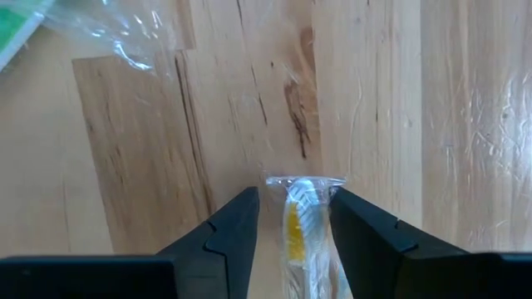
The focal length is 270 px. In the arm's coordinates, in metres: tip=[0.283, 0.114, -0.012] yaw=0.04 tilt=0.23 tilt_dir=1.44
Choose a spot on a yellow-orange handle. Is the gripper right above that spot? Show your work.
Yellow-orange handle: at (297, 224)
Going straight down, the gripper lands at: (297, 195)
Gap right in the image ≈ -0.001 m
Gap up in the image ≈ -0.010 m
Image right, in the arm's axes = (cos(yaw), sin(yaw)) = (cos(0.04), sin(0.04)) = (0.999, 0.040)
Image up, in the arm's axes = (-sin(yaw), cos(yaw)) = (-0.040, 0.999)
Move = gap right · image right + gap up · image up = -0.001 · (0.999, 0.040) + (-0.010) · (-0.040, 0.999) = (-0.001, -0.010) m
Goal = tip + move = (0.283, 0.114) + (-0.001, -0.010) = (0.282, 0.104) m
Distance to move = √((-0.001)² + (-0.010)²) = 0.010 m
Lined up (within 0.02 m)? 0.010 < 0.02, so yes
